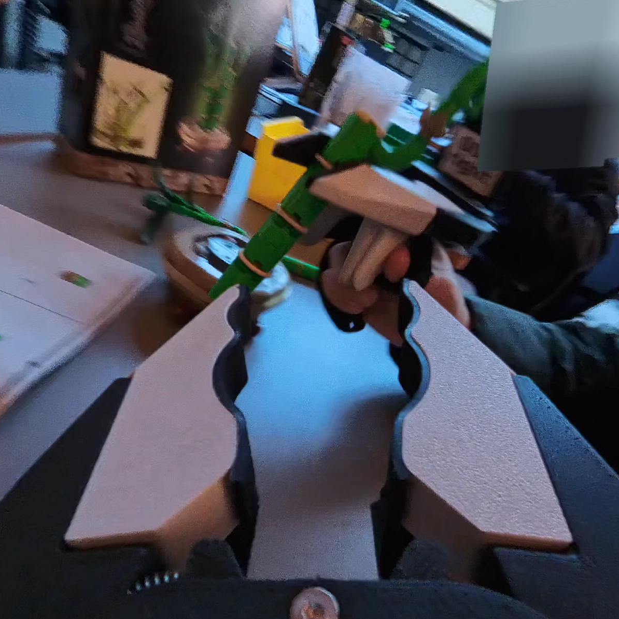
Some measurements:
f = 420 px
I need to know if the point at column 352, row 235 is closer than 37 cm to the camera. Yes.
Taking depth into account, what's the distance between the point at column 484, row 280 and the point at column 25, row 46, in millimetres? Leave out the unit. 2512
